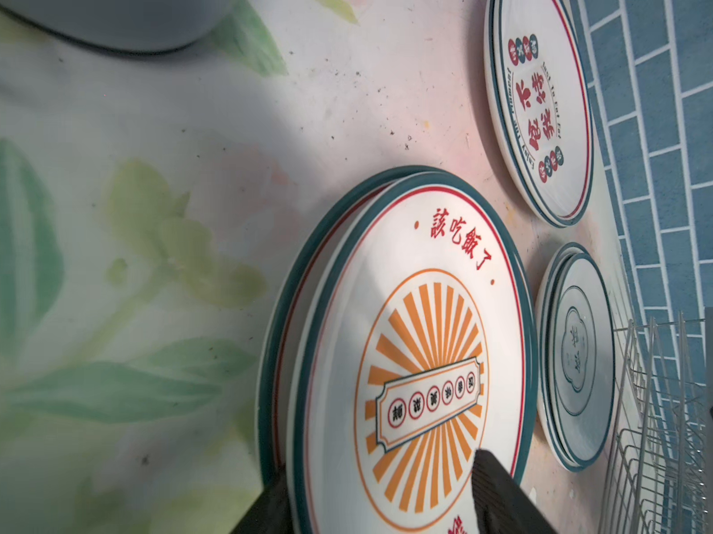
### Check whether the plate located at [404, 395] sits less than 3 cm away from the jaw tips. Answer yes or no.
no

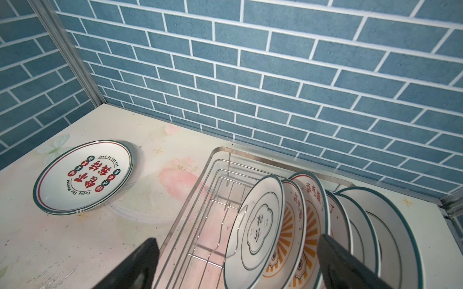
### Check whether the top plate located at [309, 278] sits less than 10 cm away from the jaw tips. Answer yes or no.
no

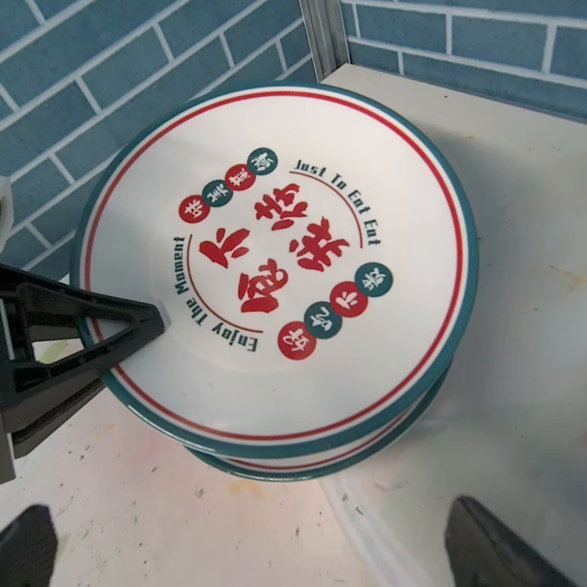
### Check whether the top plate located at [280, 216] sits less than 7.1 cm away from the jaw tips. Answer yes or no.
no

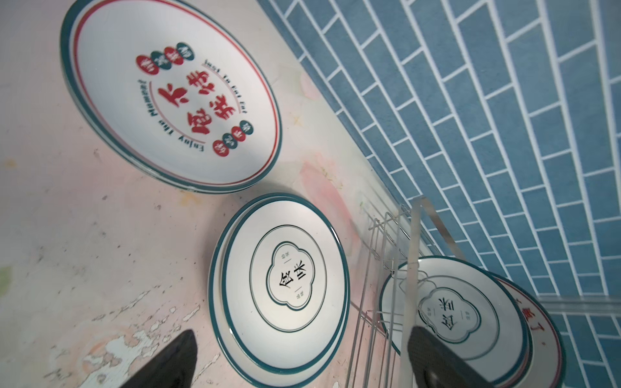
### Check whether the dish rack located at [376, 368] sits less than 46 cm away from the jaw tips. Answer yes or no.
yes

